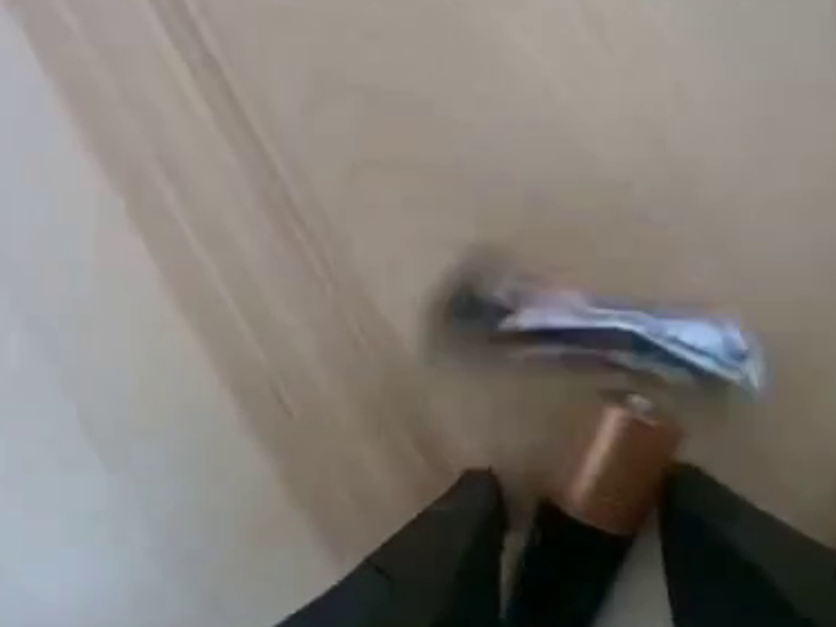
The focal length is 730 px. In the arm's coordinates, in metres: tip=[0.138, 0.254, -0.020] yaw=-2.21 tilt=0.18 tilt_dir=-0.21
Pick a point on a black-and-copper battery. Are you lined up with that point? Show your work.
Black-and-copper battery: pixel (570, 560)
Spot straight below the gripper: (591, 497)
Gap right in the image: about -0.002 m
Gap up in the image: about -0.002 m
Image right, in the arm's axes = (cos(yaw), sin(yaw)) = (cos(-2.21), sin(-2.21)) = (-0.597, -0.803)
Image up, in the arm's axes = (-sin(yaw), cos(yaw)) = (0.803, -0.597)
Move = gap right * image right + gap up * image up = -0.002 * (-0.597, -0.803) + (-0.002) * (0.803, -0.597) = (0.000, 0.003) m
Goal = tip + move = (0.138, 0.254) + (0.000, 0.003) = (0.138, 0.257) m
Distance to move = sqrt(0.000^2 + 0.003^2) = 0.003 m
Lined up (within 0.02 m)? 0.003 < 0.02, so yes
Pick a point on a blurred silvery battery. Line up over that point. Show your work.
Blurred silvery battery: pixel (597, 341)
Spot straight below the gripper: (591, 497)
Gap right in the image: about 0.000 m
Gap up in the image: about 0.025 m
Image right, in the arm's axes = (cos(yaw), sin(yaw)) = (cos(-2.21), sin(-2.21)) = (-0.597, -0.803)
Image up, in the arm's axes = (-sin(yaw), cos(yaw)) = (0.803, -0.597)
Move = gap right * image right + gap up * image up = 0.000 * (-0.597, -0.803) + 0.025 * (0.803, -0.597) = (0.020, -0.015) m
Goal = tip + move = (0.138, 0.254) + (0.020, -0.015) = (0.158, 0.239) m
Distance to move = sqrt(0.020^2 + (-0.015)^2) = 0.025 m
Lined up before the move (within 0.02 m)? 0.025 >= 0.02, so no
